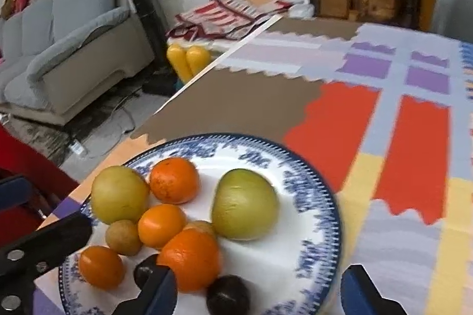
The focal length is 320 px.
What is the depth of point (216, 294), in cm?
17.1
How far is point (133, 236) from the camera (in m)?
0.21
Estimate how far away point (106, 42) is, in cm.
154.9
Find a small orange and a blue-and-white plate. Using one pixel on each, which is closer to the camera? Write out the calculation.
Small orange: at (192, 254), depth ≈ 17.0 cm
Blue-and-white plate: at (289, 268), depth ≈ 19.8 cm
Depths: 17.0 < 19.8
Answer: small orange
